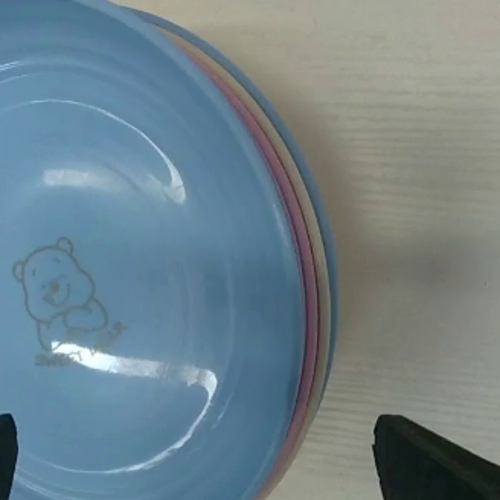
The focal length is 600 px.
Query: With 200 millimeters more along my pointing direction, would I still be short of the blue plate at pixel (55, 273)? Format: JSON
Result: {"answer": false}
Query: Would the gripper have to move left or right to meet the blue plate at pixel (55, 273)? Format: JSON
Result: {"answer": "left"}
